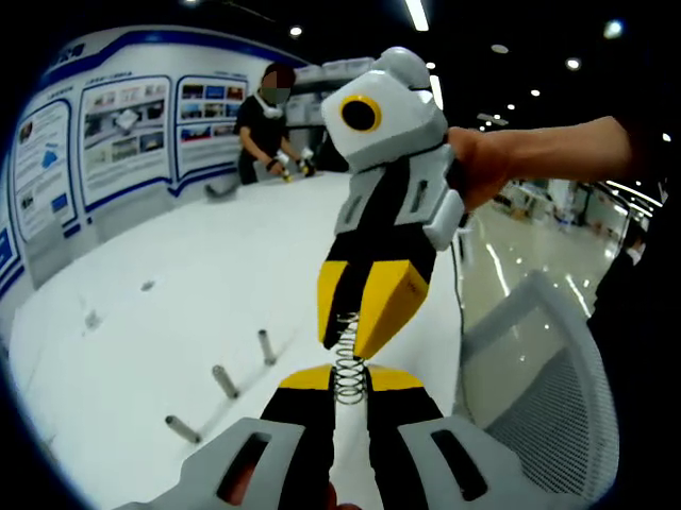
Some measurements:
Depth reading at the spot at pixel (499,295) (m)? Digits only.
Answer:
1.669
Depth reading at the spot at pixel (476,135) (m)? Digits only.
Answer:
0.137
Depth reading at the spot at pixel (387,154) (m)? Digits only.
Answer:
0.137
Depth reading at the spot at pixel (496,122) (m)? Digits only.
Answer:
4.105
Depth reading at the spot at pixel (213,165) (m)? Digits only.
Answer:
1.969
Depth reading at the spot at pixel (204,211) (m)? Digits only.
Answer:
0.794
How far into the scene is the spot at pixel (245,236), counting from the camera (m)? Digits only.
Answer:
0.590
